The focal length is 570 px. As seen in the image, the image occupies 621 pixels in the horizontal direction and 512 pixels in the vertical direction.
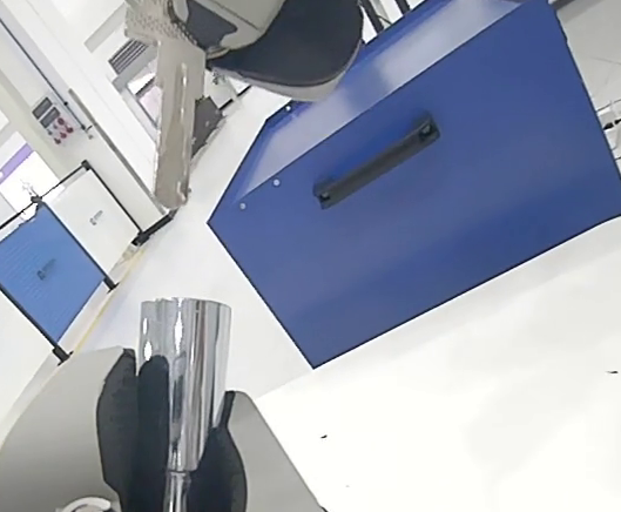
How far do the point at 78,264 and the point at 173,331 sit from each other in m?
5.687

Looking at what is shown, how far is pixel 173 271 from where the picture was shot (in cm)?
461.7

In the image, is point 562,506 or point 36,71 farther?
point 36,71

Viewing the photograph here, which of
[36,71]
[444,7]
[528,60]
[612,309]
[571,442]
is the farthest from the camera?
[36,71]

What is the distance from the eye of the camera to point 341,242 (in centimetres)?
72.9

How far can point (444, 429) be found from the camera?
501mm

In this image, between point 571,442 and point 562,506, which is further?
point 571,442

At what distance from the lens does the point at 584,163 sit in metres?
0.690

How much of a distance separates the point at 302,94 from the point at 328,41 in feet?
0.041

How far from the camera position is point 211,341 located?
110 mm

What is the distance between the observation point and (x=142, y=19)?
131 mm

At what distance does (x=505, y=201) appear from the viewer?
27.53 inches

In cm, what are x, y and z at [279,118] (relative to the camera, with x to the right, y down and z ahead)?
(-6.7, -27.6, 126.7)

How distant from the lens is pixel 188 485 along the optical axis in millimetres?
100

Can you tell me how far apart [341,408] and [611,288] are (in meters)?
0.263

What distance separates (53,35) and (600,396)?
20.463 ft

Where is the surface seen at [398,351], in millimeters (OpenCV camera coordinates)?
(97, 105, 650)
